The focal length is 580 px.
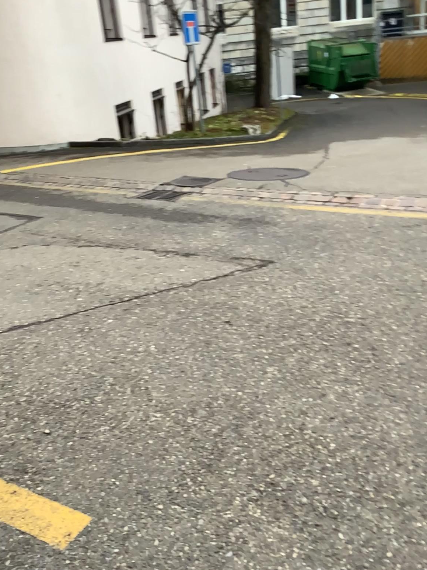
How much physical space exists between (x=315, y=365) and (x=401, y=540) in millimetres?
1074

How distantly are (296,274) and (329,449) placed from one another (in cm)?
180

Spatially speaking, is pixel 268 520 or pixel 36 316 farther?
pixel 36 316

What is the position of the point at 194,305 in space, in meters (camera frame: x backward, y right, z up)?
(-3.56, -0.12, -0.12)

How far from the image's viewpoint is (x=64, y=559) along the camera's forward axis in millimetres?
1848

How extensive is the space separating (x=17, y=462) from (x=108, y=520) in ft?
1.72

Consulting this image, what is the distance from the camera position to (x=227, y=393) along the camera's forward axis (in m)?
2.65

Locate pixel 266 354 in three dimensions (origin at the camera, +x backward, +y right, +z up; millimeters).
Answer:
(-2950, 266, -352)

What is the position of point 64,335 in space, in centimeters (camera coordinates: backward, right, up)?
(-328, -83, -28)

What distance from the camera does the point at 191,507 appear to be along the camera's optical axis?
6.64ft

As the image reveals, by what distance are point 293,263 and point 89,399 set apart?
1950mm

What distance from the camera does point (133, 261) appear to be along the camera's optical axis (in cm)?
434

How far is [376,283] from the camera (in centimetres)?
371

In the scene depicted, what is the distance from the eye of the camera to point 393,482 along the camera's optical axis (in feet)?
6.81

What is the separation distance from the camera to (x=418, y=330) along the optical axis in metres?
3.10

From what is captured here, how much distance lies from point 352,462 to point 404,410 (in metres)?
0.42

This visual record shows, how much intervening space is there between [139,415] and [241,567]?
899mm

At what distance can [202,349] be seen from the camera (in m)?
3.04

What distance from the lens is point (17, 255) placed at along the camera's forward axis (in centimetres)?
455
